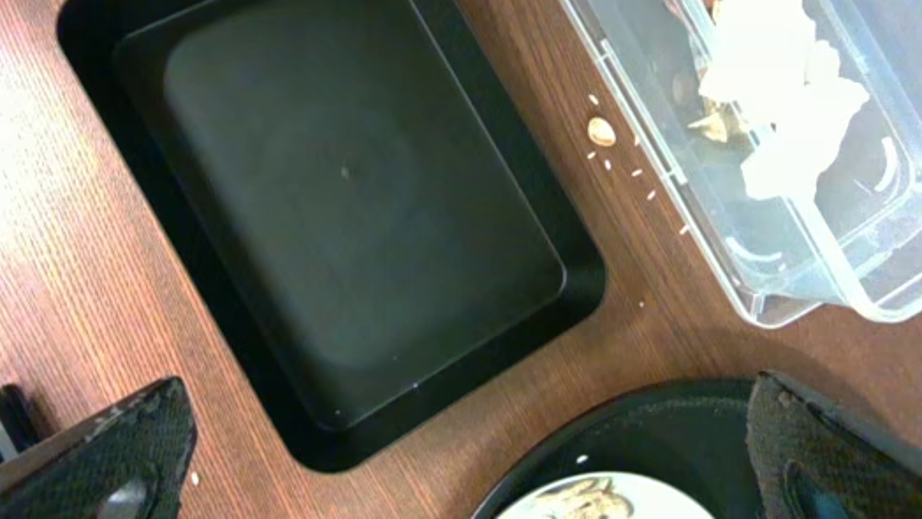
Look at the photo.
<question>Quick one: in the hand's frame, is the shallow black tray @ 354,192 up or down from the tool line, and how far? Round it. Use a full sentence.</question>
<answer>The up/down move of the end effector in its own frame that lines it up with the shallow black tray @ 354,192 is 7 centimetres down.</answer>
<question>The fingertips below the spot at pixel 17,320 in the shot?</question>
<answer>Yes.</answer>
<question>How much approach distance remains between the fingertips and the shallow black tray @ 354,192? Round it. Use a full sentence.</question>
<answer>The approach-axis offset between the TCP and the shallow black tray @ 354,192 is 23 centimetres.</answer>
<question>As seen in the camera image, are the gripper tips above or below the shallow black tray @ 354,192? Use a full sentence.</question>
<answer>In the camera image, the gripper tips are below the shallow black tray @ 354,192.</answer>
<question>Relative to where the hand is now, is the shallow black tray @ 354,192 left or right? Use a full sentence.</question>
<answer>To reach the shallow black tray @ 354,192, the hand has to go left.</answer>
